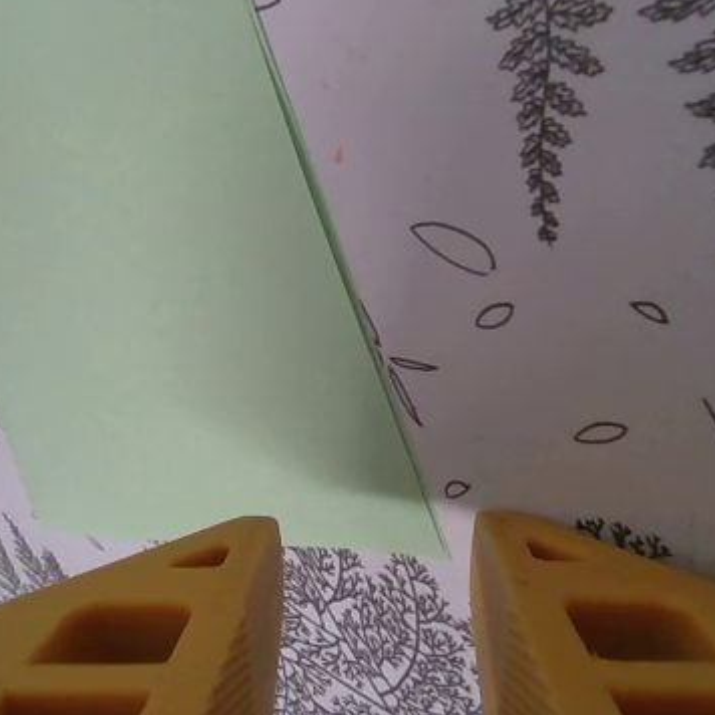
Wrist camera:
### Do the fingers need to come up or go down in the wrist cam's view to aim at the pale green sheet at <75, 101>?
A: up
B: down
A: up

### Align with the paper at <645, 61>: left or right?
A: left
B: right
B: right

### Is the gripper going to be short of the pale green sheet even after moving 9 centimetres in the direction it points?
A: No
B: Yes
A: No

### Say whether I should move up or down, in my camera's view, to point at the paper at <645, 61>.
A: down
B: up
B: up

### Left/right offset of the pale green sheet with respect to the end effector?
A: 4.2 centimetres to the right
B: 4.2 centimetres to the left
B: 4.2 centimetres to the left

